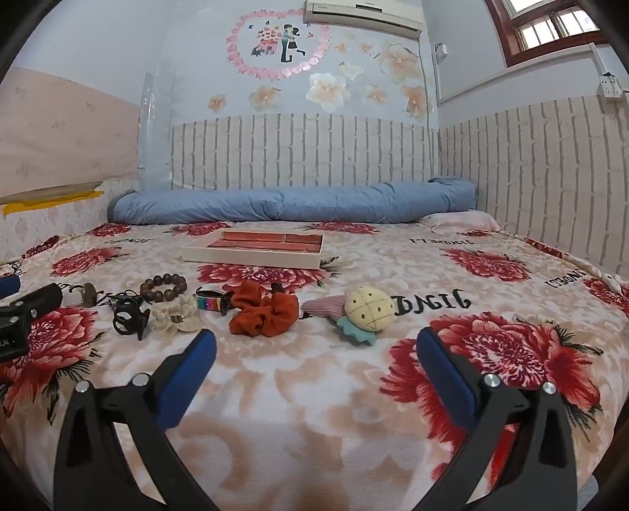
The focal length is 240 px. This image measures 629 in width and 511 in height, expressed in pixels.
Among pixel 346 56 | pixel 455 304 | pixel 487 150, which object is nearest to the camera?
pixel 455 304

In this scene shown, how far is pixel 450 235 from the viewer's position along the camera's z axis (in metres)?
0.896

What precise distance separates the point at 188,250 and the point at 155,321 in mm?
276

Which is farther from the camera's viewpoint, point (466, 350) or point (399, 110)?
point (399, 110)

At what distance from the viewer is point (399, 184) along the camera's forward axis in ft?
3.724

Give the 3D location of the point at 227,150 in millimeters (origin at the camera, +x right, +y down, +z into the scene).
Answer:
(-555, -680, 1354)

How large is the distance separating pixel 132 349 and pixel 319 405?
213mm

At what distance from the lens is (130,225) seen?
103.1 cm

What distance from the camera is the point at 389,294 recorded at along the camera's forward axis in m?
0.381

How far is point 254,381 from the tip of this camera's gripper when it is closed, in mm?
106

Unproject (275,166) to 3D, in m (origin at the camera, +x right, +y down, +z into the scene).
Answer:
(-0.244, -0.568, 1.411)

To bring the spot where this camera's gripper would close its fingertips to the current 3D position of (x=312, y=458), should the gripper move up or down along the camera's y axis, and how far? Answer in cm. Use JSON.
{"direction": "down", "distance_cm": 9.5}

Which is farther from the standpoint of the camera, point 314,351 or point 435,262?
point 435,262

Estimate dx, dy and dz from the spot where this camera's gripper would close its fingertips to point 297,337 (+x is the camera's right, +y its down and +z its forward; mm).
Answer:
(-21, 53, 133)

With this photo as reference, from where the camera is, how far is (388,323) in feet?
0.865

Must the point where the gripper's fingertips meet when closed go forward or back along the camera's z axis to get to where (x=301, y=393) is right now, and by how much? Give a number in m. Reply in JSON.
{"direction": "forward", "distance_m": 0.049}

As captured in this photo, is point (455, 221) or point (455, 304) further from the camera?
point (455, 221)

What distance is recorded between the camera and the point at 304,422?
0.485ft

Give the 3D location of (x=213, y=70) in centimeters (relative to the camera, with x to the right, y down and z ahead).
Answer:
(-68.8, -126.9, 116.5)

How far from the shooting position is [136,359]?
0.186m

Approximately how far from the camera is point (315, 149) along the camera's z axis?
1399 mm

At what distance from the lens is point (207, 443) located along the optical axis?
0.392 feet

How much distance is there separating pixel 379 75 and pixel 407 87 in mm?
213

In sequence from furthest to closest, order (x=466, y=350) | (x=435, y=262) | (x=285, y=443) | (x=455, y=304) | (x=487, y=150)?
(x=487, y=150)
(x=435, y=262)
(x=455, y=304)
(x=466, y=350)
(x=285, y=443)

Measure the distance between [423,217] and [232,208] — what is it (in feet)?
2.940

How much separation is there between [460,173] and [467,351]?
55.12 inches

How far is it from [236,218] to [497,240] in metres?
1.159
